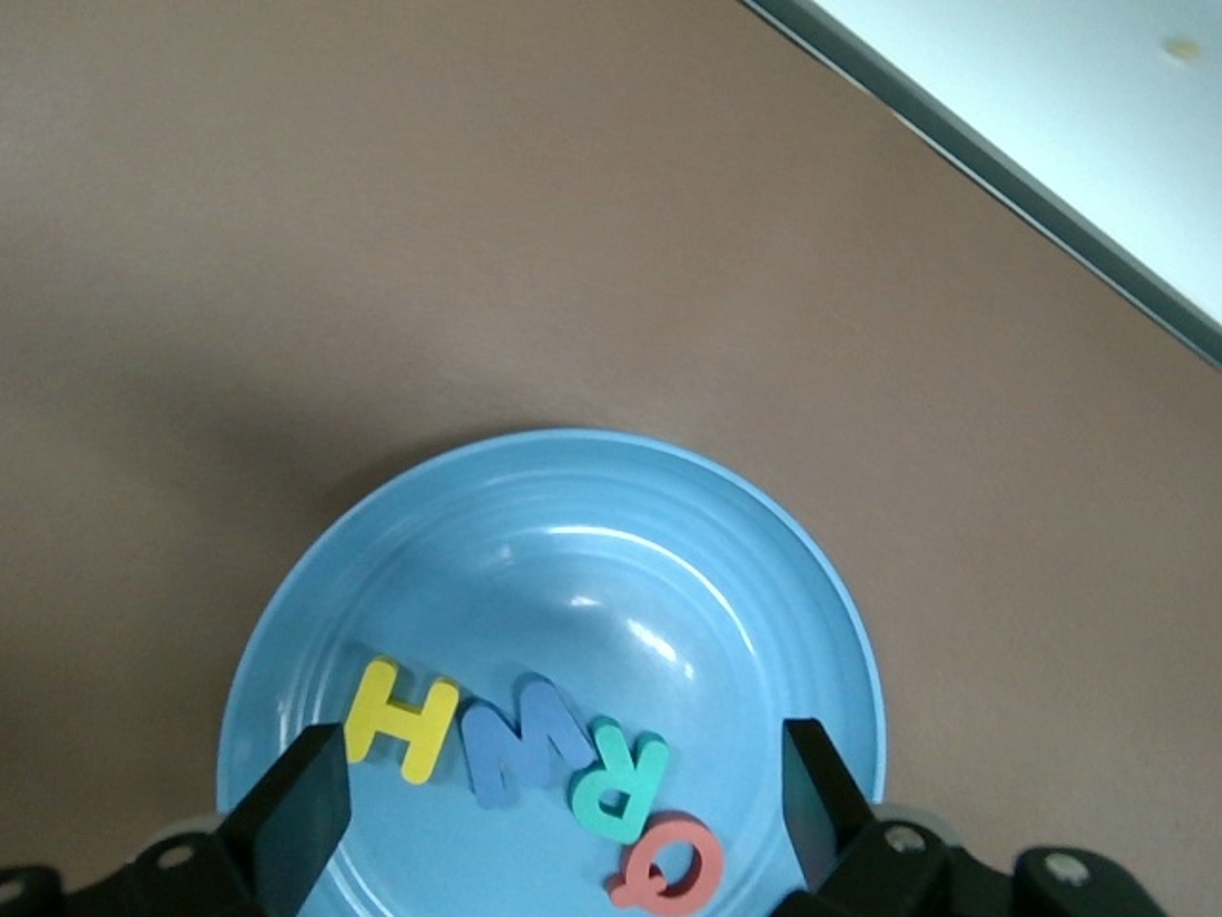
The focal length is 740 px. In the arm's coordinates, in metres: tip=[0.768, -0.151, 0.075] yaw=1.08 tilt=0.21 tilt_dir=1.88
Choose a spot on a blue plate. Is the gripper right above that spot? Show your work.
Blue plate: pixel (608, 564)
Going straight down, the gripper lands at: (544, 656)
Gap right in the picture ~ 0.021 m
Gap up in the picture ~ 0.029 m
Picture right, in the arm's axes = (cos(yaw), sin(yaw)) = (cos(1.08), sin(1.08)) = (0.471, 0.882)
Picture up, in the arm's axes = (-sin(yaw), cos(yaw)) = (-0.882, 0.471)
Move = gap right * picture right + gap up * picture up = 0.021 * (0.471, 0.882) + 0.029 * (-0.882, 0.471) = (-0.016, 0.032) m
Target = tip + move = (0.768, -0.151) + (-0.016, 0.032) = (0.752, -0.119) m
Distance to move = sqrt((-0.016)**2 + 0.032**2) = 0.036 m
Lined up (within 0.02 m)? 0.036 >= 0.02, so no
